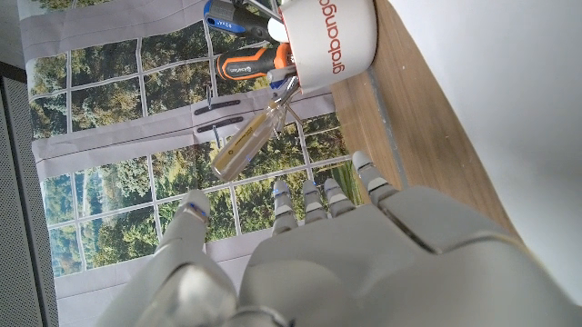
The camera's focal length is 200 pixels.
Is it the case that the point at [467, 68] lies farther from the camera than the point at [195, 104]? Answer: No.
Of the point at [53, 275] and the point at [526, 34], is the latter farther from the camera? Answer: No.
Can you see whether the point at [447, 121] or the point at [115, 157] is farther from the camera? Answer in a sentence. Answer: Measured from the camera, the farther of the point at [447, 121] and the point at [115, 157] is the point at [115, 157].
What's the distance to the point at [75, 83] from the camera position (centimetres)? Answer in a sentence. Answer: The z-distance from the camera to the point at [75, 83] is 56.2cm.
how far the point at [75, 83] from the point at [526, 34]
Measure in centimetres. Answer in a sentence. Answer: As the crow flies, the point at [75, 83] to the point at [526, 34] is 85.1cm.
